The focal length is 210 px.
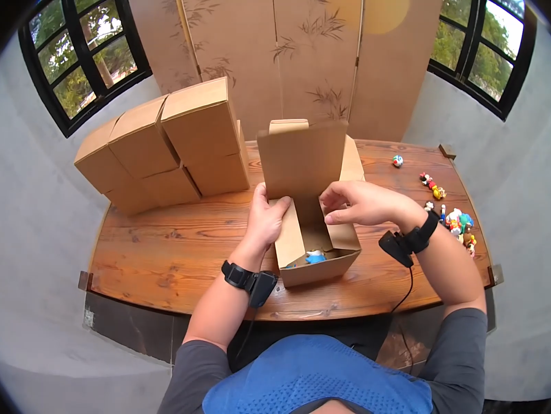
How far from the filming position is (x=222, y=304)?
0.33 meters

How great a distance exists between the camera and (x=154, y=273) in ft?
1.65

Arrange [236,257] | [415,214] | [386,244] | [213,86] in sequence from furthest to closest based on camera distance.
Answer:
1. [213,86]
2. [236,257]
3. [386,244]
4. [415,214]

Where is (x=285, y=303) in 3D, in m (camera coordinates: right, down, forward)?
(0.021, 0.224, 0.459)

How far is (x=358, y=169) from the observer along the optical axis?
0.58 metres

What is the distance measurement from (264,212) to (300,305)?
9.55 inches

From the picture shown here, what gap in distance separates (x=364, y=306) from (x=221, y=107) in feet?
1.78

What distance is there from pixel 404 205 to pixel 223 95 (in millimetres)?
398

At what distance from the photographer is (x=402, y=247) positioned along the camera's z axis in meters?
0.29

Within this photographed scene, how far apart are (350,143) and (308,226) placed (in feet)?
1.08

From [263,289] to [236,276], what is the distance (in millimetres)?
51

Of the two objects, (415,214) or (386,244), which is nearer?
(415,214)

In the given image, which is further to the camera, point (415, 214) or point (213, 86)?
point (213, 86)

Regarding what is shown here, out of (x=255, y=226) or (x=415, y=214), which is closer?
(x=415, y=214)

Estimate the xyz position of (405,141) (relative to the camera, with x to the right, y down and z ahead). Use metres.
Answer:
(0.850, -0.446, 1.152)

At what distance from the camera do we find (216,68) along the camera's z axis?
88.7 cm

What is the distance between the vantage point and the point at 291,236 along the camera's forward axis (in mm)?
380

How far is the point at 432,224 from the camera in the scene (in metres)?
0.24

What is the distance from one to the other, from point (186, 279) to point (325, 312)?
35.8 centimetres

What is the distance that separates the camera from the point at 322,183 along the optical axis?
16.38 inches

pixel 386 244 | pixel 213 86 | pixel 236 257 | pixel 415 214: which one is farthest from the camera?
pixel 213 86

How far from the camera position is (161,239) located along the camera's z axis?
22.29 inches

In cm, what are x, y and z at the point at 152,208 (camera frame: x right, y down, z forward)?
(-41.3, 0.0, 62.2)
